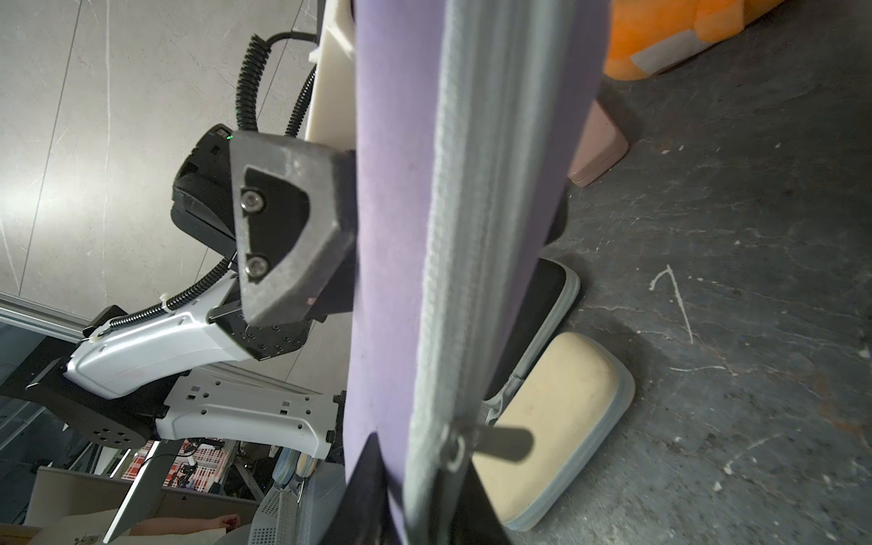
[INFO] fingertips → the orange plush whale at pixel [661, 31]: 0.42m.
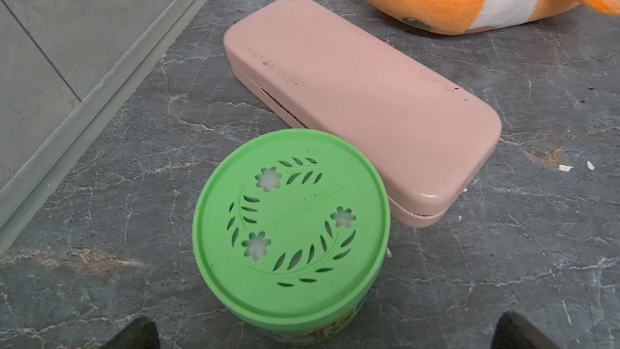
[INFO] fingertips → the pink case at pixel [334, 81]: 0.13m.
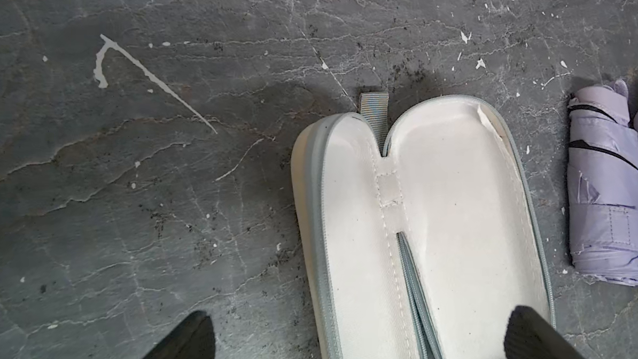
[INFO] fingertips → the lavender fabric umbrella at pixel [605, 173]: 0.29m.
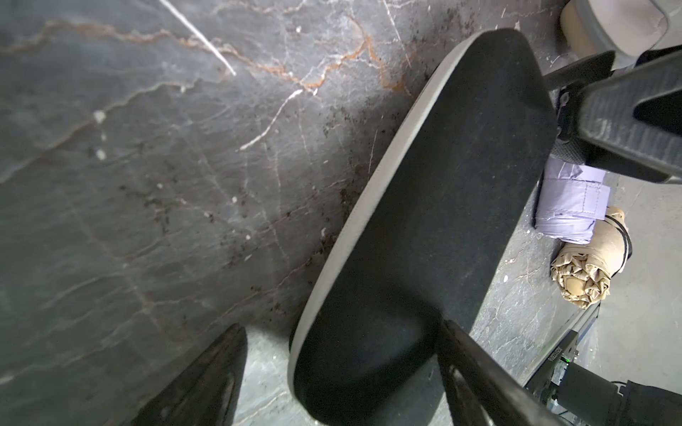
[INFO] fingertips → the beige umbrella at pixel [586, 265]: 0.34m.
